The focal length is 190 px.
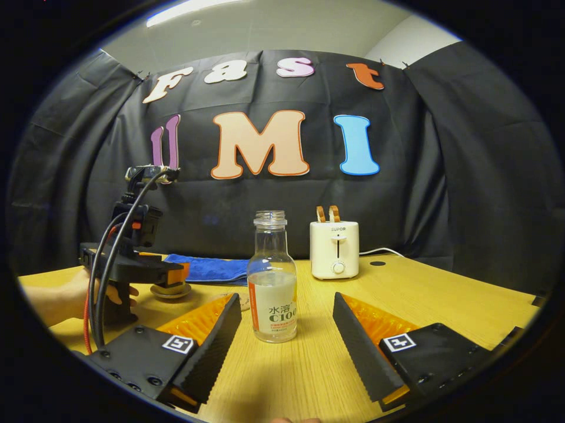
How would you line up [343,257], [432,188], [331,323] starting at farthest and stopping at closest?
1. [432,188]
2. [343,257]
3. [331,323]

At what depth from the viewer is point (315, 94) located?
26.51 inches

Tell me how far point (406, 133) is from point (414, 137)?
0.141ft

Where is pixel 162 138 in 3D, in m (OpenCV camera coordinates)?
(-0.539, -0.373, 0.653)

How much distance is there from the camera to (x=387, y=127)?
26.20 inches

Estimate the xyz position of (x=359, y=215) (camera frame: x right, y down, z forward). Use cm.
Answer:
(29.1, 1.5, 66.9)

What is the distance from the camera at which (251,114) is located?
673 mm

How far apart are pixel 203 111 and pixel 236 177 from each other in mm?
409

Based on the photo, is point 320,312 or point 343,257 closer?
point 320,312

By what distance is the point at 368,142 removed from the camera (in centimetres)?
66.7

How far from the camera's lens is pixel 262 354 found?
0.557ft

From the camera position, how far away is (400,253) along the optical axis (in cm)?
67.3

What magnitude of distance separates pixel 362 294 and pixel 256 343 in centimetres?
26.5

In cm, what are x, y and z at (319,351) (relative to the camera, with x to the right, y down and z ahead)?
(4.6, 20.2, 17.3)

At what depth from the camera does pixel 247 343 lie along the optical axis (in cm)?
19.4

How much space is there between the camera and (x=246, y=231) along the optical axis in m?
0.686

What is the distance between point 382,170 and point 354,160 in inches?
5.12

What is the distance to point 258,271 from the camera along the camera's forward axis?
0.666 ft

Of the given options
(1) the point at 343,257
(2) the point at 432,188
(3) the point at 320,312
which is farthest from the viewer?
(2) the point at 432,188

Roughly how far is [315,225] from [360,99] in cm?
71.8

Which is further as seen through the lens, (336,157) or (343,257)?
(336,157)

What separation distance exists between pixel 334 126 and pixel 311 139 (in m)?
0.129

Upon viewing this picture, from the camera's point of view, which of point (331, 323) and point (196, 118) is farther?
point (196, 118)
